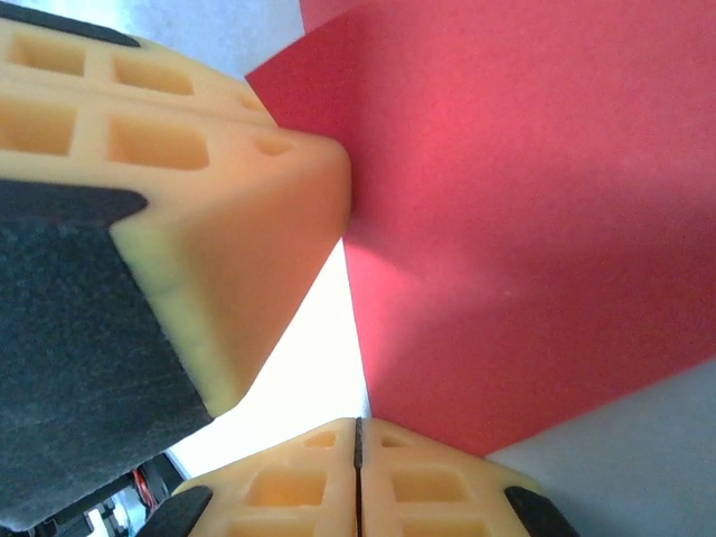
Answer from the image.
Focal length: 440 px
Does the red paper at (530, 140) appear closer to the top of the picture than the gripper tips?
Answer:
Yes
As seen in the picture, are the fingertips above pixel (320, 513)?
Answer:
Yes
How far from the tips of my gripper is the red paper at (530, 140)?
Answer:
Roughly 6.9 centimeters
